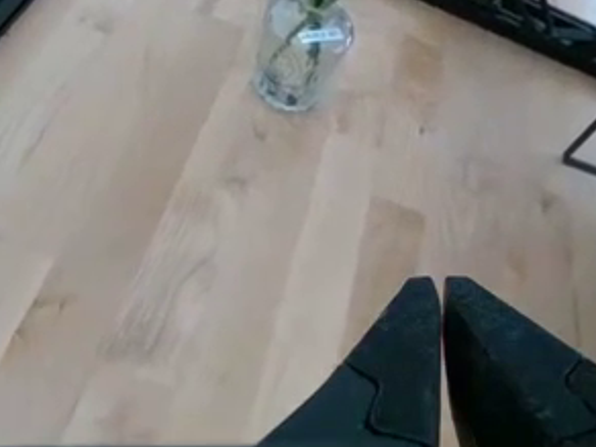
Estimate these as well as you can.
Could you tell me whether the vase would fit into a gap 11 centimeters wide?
yes
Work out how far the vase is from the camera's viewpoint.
50.0 centimeters
